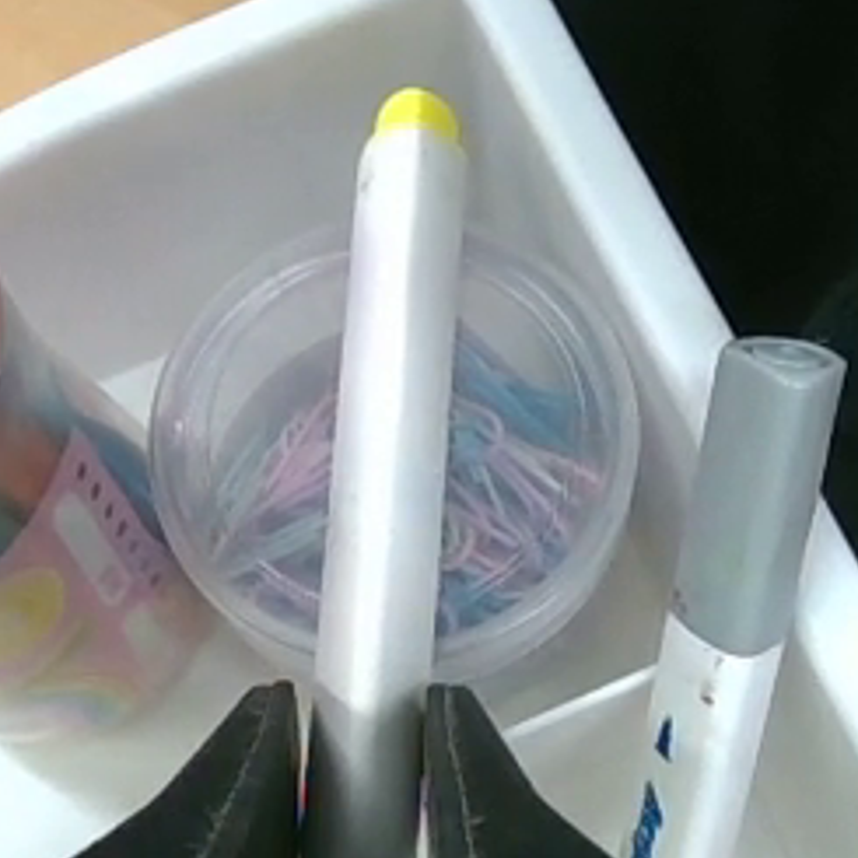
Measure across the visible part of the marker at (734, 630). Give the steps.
Physical span: about 1.1 cm
Opposite edges: (671, 618), (781, 640)
Span in the image = sqrt((781 - 671)^2 + (640 - 618)^2) = 112 px
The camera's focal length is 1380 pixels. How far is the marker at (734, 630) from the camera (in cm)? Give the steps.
Depth = focal length * physical span / span in the image = 1380 * 1.1 / 112 = 13.6 cm
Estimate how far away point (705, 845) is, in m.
0.151
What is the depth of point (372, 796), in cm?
13.6
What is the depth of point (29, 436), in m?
0.144
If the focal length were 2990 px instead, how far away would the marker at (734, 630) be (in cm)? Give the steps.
Depth = focal length * physical span / span in the image = 2990 * 1.1 / 112 = 29.4 cm
